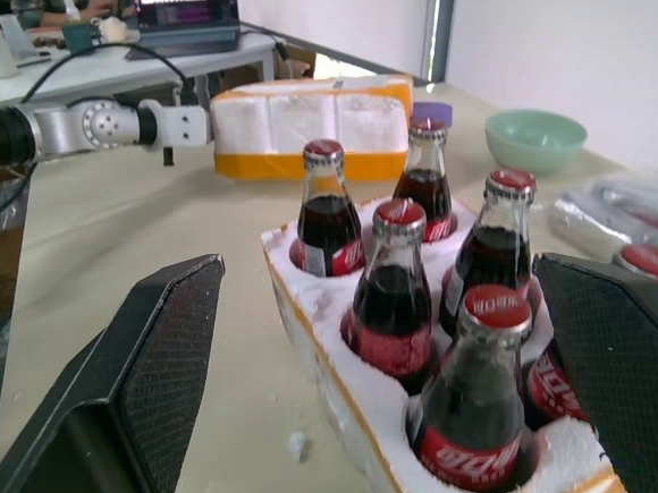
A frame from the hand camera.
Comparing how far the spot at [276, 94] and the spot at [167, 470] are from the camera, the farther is the spot at [276, 94].
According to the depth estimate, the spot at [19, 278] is 47.1 cm from the camera.
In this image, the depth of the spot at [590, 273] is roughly 8.4 cm.
